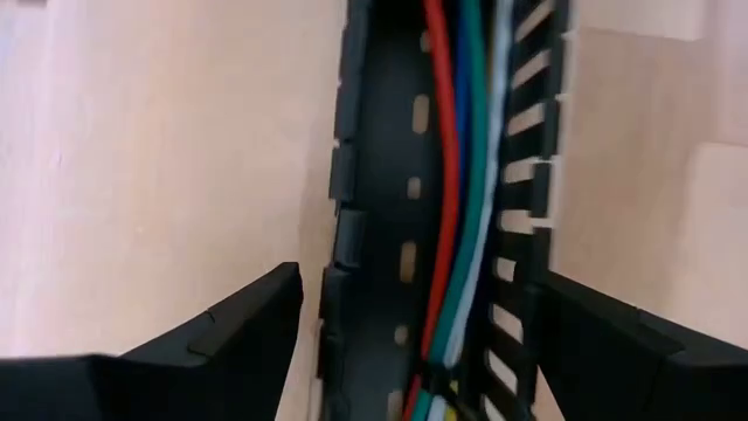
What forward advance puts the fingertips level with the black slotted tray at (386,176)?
Around 2.6 centimetres forward.

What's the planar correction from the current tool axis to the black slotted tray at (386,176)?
You'd move 0.7 centimetres to the left and 2.4 centimetres up.

